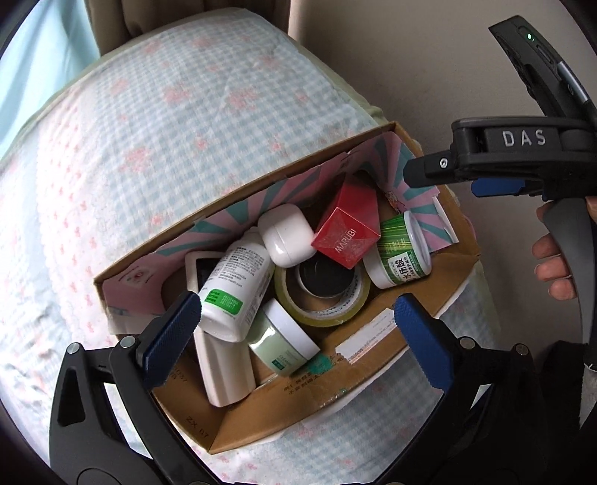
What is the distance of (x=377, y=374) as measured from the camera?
0.470 ft

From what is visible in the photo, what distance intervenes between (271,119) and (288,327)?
25.8cm

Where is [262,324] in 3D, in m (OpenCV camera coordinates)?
(-0.030, 0.078, 0.176)

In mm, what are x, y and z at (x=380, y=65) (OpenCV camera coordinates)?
(191, -382, 416)

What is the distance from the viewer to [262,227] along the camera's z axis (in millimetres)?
207

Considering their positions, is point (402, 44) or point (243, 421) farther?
point (402, 44)

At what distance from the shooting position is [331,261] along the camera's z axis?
0.697 feet

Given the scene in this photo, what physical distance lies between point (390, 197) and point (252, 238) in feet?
0.570

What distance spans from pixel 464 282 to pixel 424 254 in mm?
51

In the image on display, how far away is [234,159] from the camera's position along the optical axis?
268 mm

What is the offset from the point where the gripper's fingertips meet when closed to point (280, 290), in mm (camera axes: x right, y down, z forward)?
(-16, 21, 72)

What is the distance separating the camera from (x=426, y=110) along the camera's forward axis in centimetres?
39.8

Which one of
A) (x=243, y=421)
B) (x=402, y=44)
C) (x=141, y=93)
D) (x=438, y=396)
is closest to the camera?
(x=243, y=421)

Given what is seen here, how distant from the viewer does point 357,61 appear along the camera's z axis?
459 mm

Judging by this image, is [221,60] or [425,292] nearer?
[425,292]

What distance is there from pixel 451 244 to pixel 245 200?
21.1 centimetres

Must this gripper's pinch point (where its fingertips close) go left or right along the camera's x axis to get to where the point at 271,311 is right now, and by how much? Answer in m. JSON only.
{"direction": "left", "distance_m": 0.023}

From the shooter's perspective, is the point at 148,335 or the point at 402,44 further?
the point at 402,44

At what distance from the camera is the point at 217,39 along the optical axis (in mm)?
319

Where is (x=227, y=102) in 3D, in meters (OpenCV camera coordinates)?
(-0.104, -0.182, 0.286)

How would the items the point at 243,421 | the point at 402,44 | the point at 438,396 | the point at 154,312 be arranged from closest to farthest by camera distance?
the point at 243,421
the point at 154,312
the point at 438,396
the point at 402,44

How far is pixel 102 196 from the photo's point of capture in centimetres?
22.6

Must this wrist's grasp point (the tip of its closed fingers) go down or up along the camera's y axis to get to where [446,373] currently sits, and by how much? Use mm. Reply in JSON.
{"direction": "down", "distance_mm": 17}

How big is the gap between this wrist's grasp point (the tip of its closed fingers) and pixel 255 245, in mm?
83

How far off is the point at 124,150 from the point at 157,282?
0.201 meters

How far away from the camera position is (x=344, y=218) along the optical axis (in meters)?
0.168
